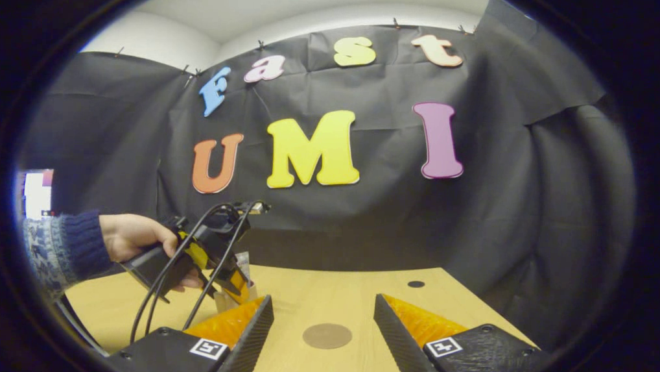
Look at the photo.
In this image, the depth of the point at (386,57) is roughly 0.740 m.
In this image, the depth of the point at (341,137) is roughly 0.729 m.
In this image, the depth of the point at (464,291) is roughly 0.390 m.
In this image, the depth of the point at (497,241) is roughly 0.508 m.
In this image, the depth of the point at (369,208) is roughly 0.658 m.
